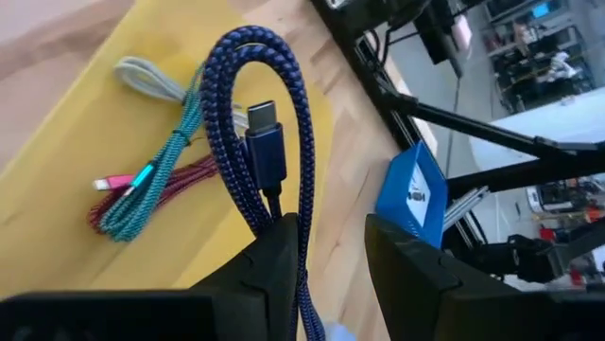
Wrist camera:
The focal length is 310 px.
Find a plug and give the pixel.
(267, 156)
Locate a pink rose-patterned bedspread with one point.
not visible
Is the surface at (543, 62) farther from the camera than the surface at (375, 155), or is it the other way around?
surface at (543, 62)
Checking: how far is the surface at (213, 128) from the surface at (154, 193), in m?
0.138
